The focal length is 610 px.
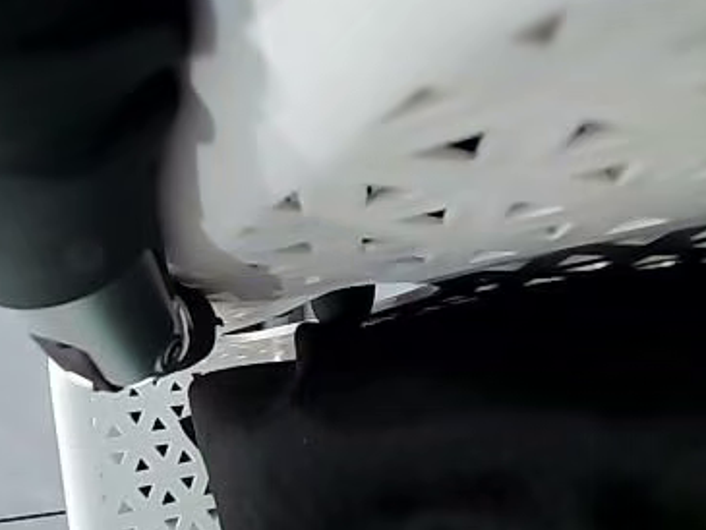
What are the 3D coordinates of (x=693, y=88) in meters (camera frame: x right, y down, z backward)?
(0.036, -0.019, -0.070)

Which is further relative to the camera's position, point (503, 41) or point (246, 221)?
point (246, 221)

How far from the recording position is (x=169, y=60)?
0.202ft

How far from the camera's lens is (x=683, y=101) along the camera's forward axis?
73 mm

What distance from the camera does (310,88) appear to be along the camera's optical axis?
0.067m

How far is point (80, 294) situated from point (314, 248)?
4.1cm

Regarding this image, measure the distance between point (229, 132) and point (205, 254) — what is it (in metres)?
0.040

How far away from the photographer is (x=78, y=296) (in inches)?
3.53

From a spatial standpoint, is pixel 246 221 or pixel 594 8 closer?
pixel 594 8

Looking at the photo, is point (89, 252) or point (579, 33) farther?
point (89, 252)

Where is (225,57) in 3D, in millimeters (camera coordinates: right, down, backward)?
(-13, -22, -64)

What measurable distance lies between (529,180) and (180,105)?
5.0 cm

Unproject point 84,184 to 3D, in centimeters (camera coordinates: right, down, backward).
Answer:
(-3.1, -0.9, -6.9)

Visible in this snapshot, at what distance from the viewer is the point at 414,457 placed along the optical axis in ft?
0.480

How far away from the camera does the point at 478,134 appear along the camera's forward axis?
0.076 m

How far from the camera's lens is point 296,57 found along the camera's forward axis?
6.3 centimetres

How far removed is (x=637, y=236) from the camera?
123 mm

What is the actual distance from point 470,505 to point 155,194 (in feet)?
0.346

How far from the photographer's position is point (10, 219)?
0.067 meters

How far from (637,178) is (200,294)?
83mm

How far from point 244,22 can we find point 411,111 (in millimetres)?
21
